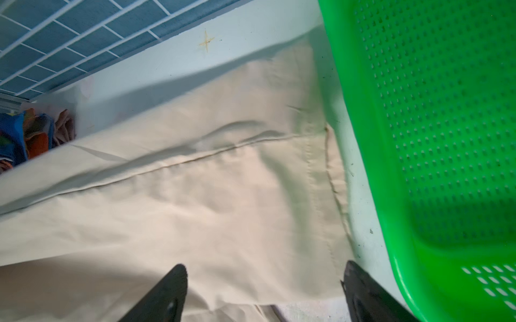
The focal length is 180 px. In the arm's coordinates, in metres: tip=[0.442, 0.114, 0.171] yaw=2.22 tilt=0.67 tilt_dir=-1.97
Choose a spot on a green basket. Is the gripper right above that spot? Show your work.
Green basket: at (425, 57)
Where the gripper would land: (300, 221)
Error right in the picture ~ 0.140 m
Error up in the picture ~ 0.173 m
Picture right, in the arm's axes = (cos(yaw), sin(yaw)) = (cos(2.22), sin(2.22)) = (-0.605, 0.797)
Picture up, in the arm's axes = (-sin(yaw), cos(yaw)) = (-0.797, -0.605)
Move = error right * picture right + error up * picture up = 0.140 * (-0.605, 0.797) + 0.173 * (-0.797, -0.605) = (-0.223, 0.007) m
Target = tip + move = (0.442, 0.114) + (-0.223, 0.007) = (0.219, 0.121) m
Length of the move = sqrt((-0.223)**2 + 0.007**2) = 0.223 m
Lined up (within 0.02 m)? 0.223 >= 0.02, so no
